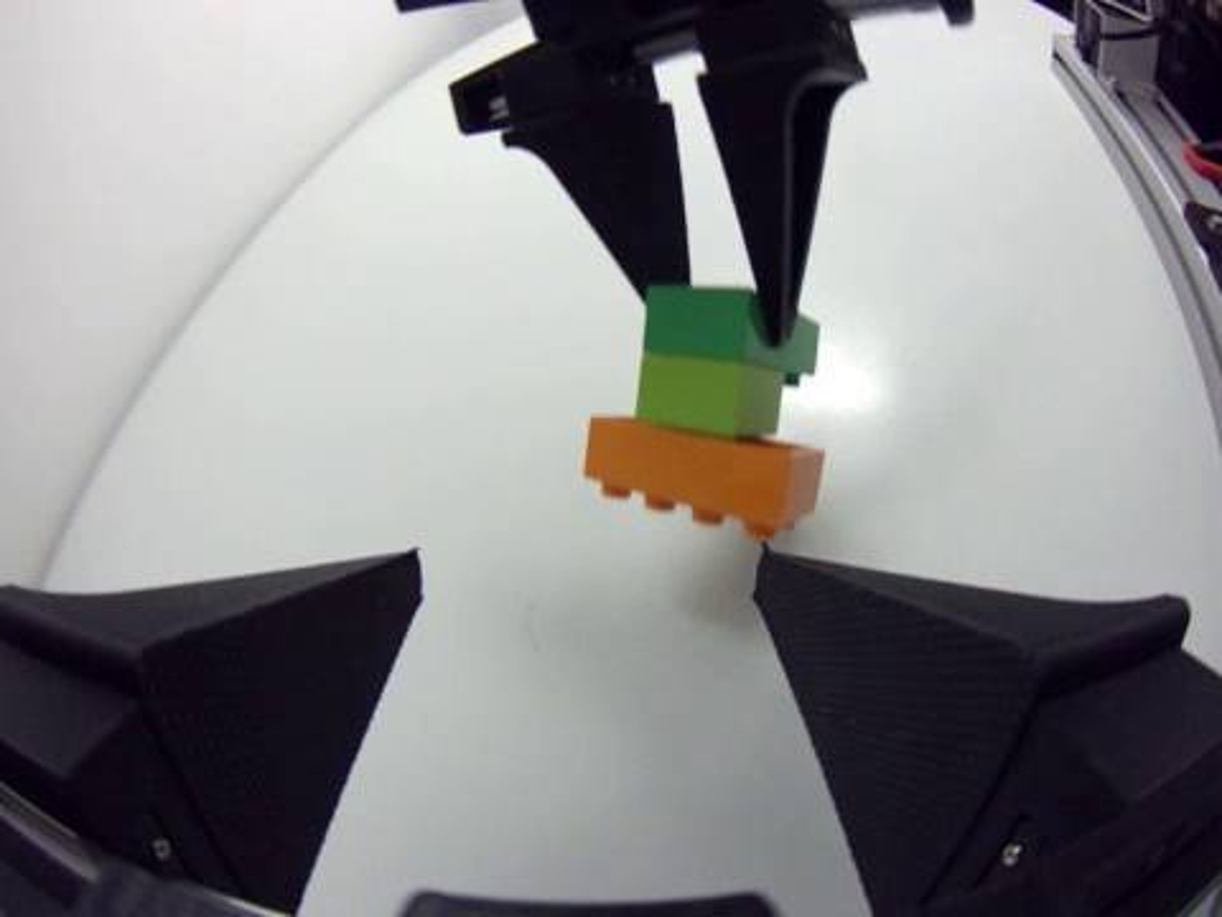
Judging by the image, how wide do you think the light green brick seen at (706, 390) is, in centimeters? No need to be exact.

Just about 2 cm.

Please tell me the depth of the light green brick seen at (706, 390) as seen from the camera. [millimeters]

Looks like 147 mm.

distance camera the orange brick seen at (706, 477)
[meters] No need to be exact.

Its depth is about 0.15 m.

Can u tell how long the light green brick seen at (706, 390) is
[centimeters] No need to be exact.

Looks like 4 cm.

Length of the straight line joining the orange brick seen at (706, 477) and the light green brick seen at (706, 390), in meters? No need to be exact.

That's roughly 0.02 m.

